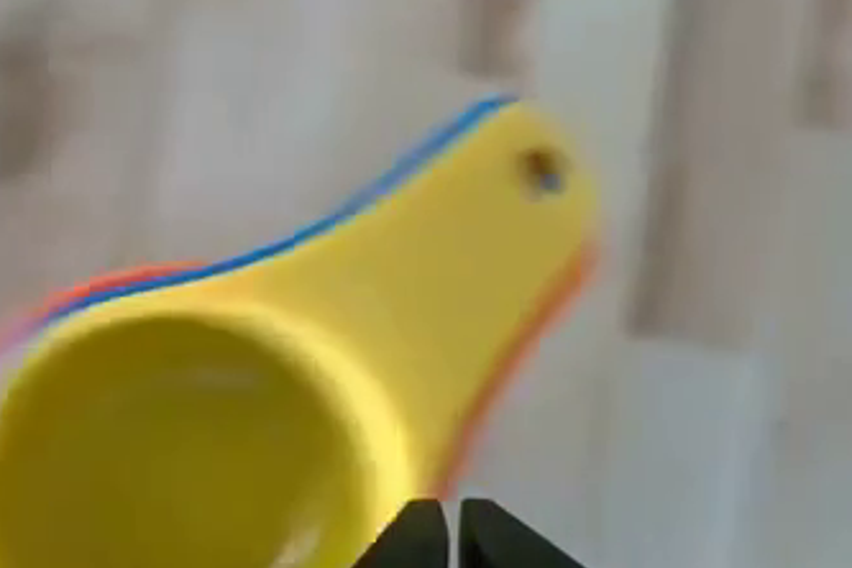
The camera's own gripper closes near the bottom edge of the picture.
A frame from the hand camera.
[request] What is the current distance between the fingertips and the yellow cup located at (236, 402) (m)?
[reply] Distance is 0.065 m.
